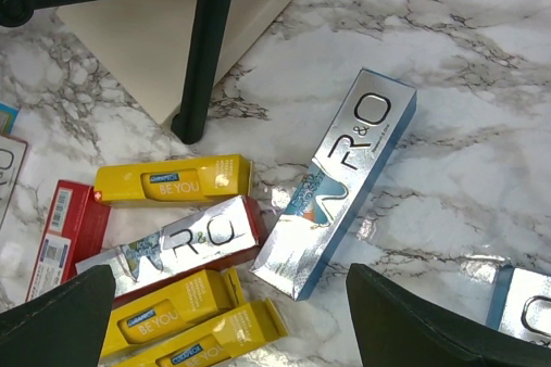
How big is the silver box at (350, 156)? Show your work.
Physical size ≈ 18.3 cm
Edges: (277, 288), (393, 80)
Apparent size = √((393 - 277)² + (288 - 80)²) = 238 px
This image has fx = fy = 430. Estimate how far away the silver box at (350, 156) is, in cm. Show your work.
Distance = focal length · physical size / apparent size = 430 · 18.3 / 238 = 33.1 cm
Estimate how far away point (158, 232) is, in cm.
38.9
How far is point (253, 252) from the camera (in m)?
0.362
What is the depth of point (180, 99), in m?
0.410
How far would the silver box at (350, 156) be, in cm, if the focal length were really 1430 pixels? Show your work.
Distance = focal length · physical size / apparent size = 1430 · 18.3 / 238 = 110.0 cm
